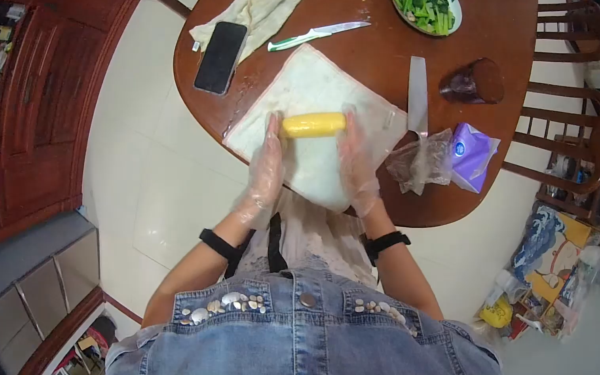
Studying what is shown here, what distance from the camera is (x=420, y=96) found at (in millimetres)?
434

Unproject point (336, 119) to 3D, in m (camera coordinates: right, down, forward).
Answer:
(0.065, -0.122, 0.417)

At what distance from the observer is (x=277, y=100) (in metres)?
0.44

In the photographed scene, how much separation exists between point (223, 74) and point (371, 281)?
1.528 feet

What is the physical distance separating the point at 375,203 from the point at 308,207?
9.20 inches

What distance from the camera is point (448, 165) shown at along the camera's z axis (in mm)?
414

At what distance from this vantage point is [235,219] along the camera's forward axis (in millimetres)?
360

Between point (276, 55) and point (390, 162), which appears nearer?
point (276, 55)

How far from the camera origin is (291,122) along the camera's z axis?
423mm

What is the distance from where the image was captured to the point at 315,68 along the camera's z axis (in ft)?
1.39

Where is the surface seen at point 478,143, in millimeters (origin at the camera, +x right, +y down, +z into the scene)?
(364, -86, 393)

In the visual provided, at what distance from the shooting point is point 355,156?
396 millimetres

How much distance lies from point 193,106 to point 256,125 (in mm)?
146

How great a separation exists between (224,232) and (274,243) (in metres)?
0.12

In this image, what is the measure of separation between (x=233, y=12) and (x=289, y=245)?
1.542ft

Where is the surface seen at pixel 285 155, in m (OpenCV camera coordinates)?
(-0.028, -0.059, 0.455)

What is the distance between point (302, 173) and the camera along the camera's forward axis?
1.539 ft

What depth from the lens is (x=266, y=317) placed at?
0.626 ft

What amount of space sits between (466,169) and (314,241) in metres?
0.34
